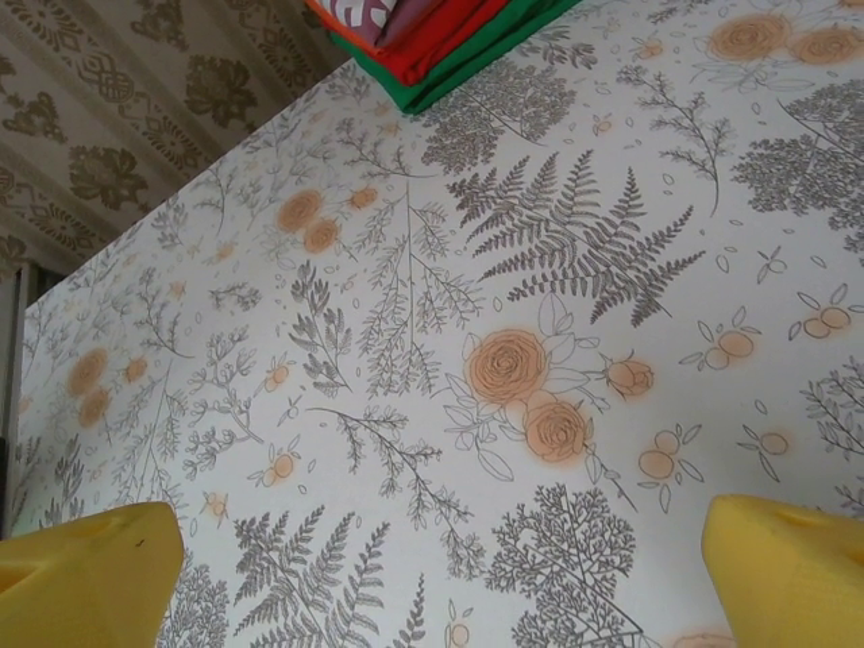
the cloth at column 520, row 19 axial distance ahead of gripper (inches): 14.3
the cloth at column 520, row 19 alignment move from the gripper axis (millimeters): 62 right, then 111 up
